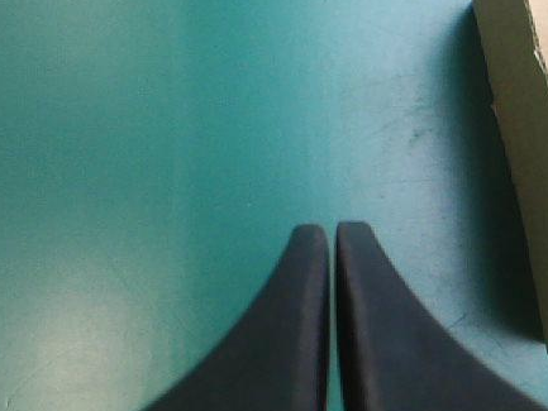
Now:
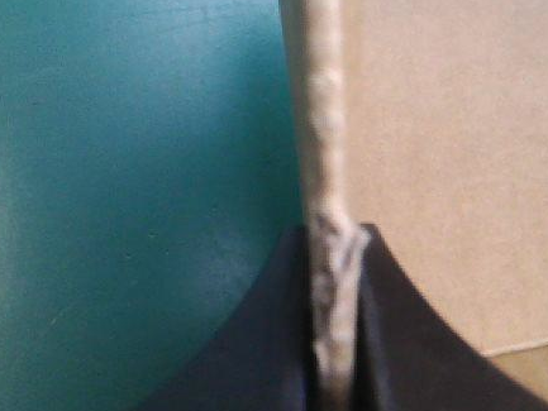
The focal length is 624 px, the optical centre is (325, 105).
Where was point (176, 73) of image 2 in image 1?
hidden
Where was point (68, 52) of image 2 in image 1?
[440, 94]
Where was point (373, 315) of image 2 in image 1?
on the gripper
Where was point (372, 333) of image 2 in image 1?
on the gripper
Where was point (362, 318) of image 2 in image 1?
on the gripper
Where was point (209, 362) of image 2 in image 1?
on the gripper
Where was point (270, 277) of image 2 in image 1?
on the gripper
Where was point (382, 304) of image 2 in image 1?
on the gripper
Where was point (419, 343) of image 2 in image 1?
on the gripper
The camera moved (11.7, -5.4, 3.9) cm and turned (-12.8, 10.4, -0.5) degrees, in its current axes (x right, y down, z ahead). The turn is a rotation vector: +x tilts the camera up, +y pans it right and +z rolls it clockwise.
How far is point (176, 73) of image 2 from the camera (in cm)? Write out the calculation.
Match in image 1: hidden, so can't triangulate
Depth by eye ≈ 29.0 cm
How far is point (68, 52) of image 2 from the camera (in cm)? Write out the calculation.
Match in image 1: (440, 94)
Lens distortion: small
With the camera's turn undone = (440, 94) rotated by (12.8, -10.4, 0.5) degrees = (327, -47)
Disparity in x = 327 − 68 = 259 px
Pixels from centre = 327 − 325 = 2 px
Depth = (focal length × move right − pixels from centre × move ahead) ÷ disparity = (624 × 11.7 − 2 × 3.9) ÷ 259 = (7300.8 − 7.8) ÷ 259 = 7293 ÷ 259 = 28.2 cm
